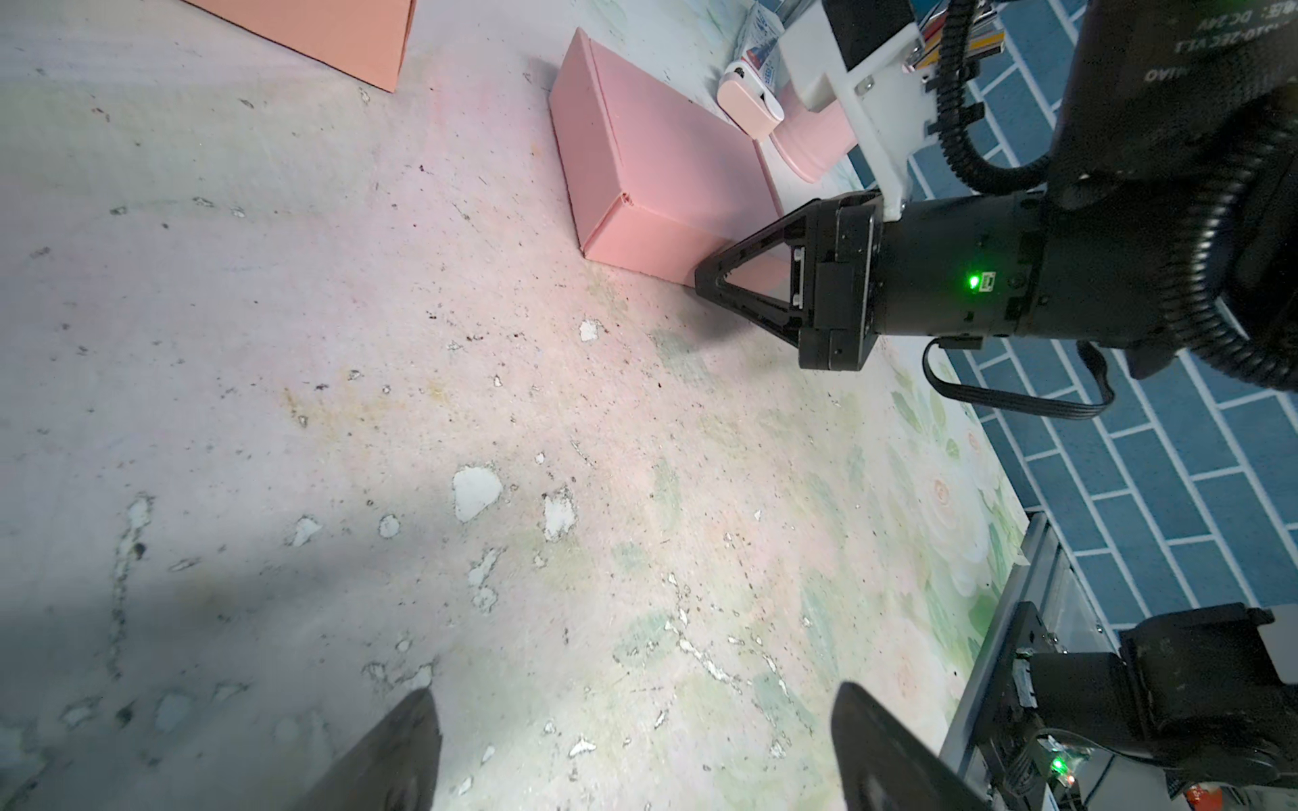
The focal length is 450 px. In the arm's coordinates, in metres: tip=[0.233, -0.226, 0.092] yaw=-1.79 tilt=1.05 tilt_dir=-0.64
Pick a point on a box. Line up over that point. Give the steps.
Box: pixel (669, 181)
Going straight down, the gripper lands at: (482, 696)
Offset right in the picture: about 0.056 m
Offset up in the picture: about 0.236 m
Picture right, in the arm's axes = (cos(yaw), sin(yaw)) = (cos(-1.79), sin(-1.79)) = (-0.217, -0.976)
Picture up, in the arm's axes = (-sin(yaw), cos(yaw)) = (0.976, -0.217)
Move = offset right * picture right + offset up * picture up = 0.056 * (-0.217, -0.976) + 0.236 * (0.976, -0.217) = (0.218, -0.106) m
Target = tip + move = (0.233, -0.226) + (0.218, -0.106) = (0.451, -0.332) m
Distance to move = sqrt(0.218^2 + (-0.106)^2) = 0.242 m
Lined up before moving (within 0.02 m)? 0.242 >= 0.02, so no
